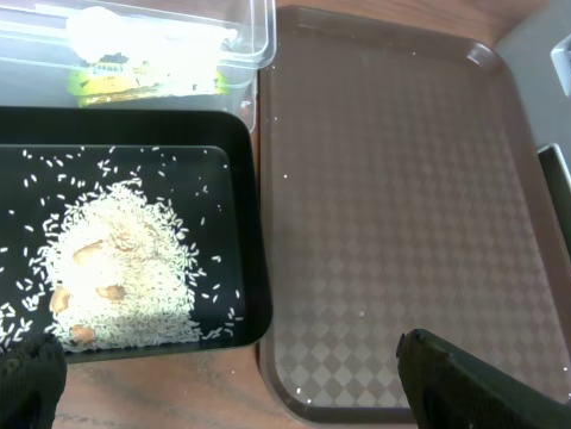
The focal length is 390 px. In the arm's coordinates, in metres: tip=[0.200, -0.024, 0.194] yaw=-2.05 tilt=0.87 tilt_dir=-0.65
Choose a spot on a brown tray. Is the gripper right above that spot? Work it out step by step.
Brown tray: pixel (414, 243)
Where the gripper would land: (172, 367)
Offset right in the picture ≈ 0.213 m
Offset up in the picture ≈ 0.108 m
Picture right, in the arm's axes = (cos(yaw), sin(yaw)) = (cos(-2.05), sin(-2.05)) = (-0.461, -0.887)
Picture up, in the arm's axes = (-sin(yaw), cos(yaw)) = (0.887, -0.461)
Move = offset right · picture right + offset up · picture up = 0.213 · (-0.461, -0.887) + 0.108 · (0.887, -0.461) = (-0.002, -0.239) m
Target = tip + move = (0.200, -0.024) + (-0.002, -0.239) = (0.198, -0.263) m
Length of the move = √((-0.002)² + (-0.239)²) = 0.239 m
Lined up (within 0.02 m)? 0.239 ≥ 0.02, so no
